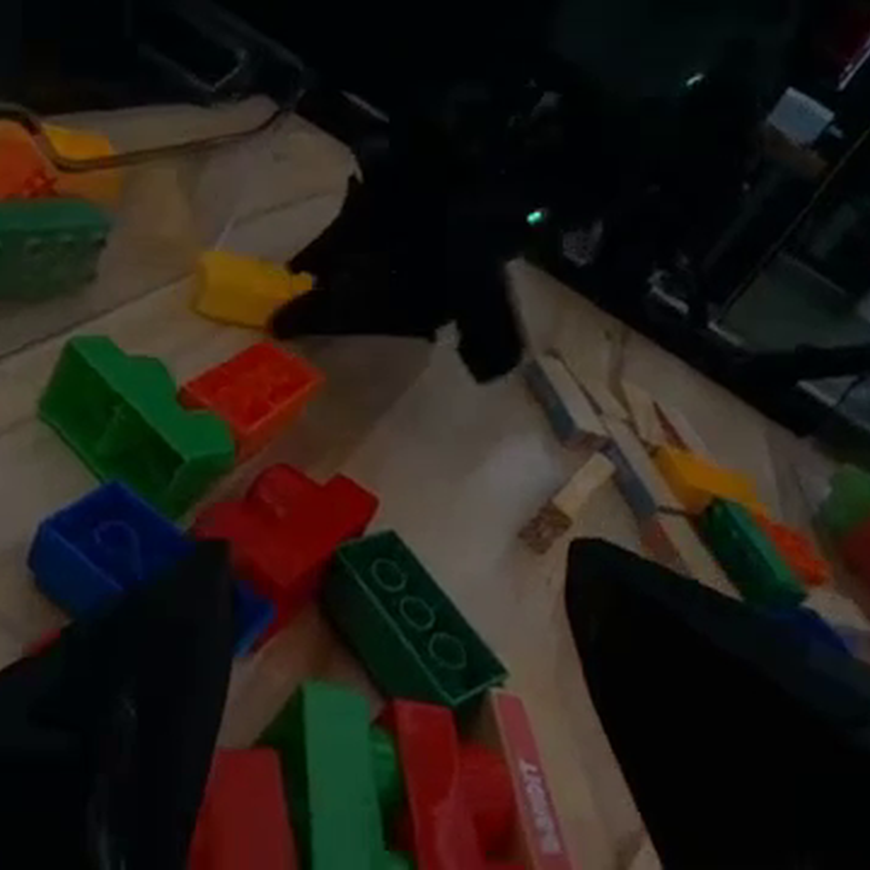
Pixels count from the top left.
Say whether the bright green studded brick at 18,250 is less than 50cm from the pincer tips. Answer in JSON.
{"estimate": true}
